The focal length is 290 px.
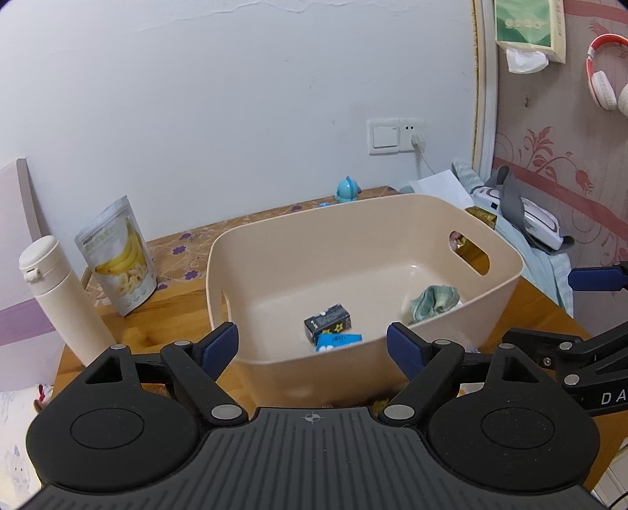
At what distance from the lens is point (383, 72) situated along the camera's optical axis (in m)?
0.572

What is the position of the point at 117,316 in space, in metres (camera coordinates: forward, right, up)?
(0.384, -0.309, -0.093)

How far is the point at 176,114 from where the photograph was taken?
18.80 inches

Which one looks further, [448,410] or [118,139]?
[118,139]

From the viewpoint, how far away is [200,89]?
469 mm

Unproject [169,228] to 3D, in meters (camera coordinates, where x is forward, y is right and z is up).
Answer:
(0.591, -0.316, 0.062)

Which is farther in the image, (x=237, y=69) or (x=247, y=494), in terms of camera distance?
(x=237, y=69)

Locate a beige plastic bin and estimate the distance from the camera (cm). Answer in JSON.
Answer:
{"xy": [274, 251], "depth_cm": 36.1}

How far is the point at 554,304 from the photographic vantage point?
1.069ft

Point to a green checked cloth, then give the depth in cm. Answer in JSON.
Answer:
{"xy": [433, 300], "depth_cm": 28.5}

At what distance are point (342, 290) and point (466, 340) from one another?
19.0cm

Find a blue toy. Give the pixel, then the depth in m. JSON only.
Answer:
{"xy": [347, 190], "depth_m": 0.588}

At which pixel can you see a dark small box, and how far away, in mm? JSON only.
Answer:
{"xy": [327, 322], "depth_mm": 323}

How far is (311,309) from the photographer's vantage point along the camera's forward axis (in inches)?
14.74

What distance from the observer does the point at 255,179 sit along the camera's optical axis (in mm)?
610

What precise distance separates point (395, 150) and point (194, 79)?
49.9 centimetres

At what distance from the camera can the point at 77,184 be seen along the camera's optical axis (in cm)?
45.5

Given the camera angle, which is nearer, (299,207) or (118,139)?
(118,139)

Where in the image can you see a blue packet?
(338, 341)

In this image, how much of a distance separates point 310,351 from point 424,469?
0.942 feet

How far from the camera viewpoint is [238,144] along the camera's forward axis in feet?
1.827

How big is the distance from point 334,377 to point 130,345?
30.2 cm

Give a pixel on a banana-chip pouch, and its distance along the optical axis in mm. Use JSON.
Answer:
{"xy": [117, 255], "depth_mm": 367}
